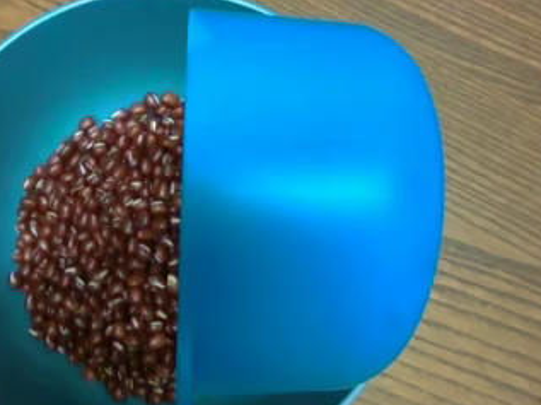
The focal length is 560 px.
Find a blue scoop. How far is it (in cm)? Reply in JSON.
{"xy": [313, 164], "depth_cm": 9.6}
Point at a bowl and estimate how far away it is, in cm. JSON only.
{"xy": [96, 53], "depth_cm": 21.0}
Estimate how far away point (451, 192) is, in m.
0.298
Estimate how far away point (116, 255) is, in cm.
22.6
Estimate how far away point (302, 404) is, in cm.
19.6
